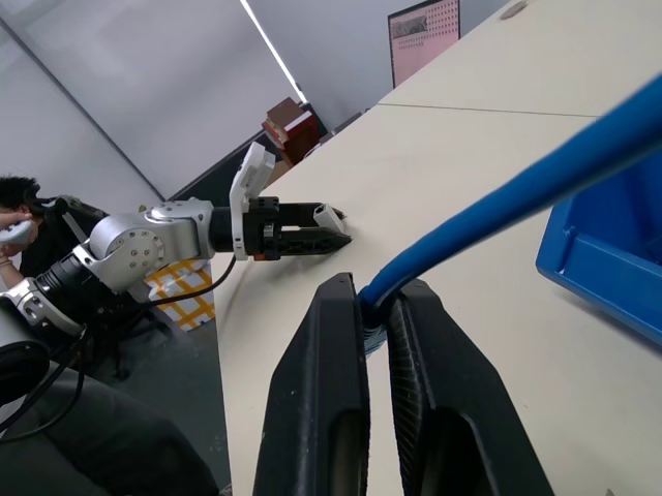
> depth check: the surface at x=378, y=328 vs the surface at x=224, y=287, which is farther
The surface at x=224, y=287, it's more distant.
> What's the distance from my viewpoint to the surface at x=278, y=303 in cm?
Its depth is about 39 centimeters.
> how far away is the surface at x=278, y=303 from the surface at x=378, y=328
Measure in cm.
I get 31 centimeters.
